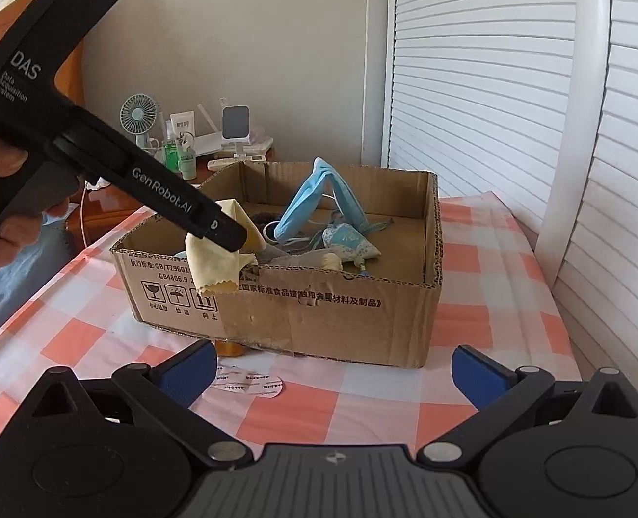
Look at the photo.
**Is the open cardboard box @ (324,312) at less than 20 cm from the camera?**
no

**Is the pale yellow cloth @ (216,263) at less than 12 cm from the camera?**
no

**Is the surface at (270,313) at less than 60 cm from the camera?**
yes

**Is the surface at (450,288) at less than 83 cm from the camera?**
yes

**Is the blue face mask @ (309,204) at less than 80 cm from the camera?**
yes

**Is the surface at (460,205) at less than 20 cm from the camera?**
no

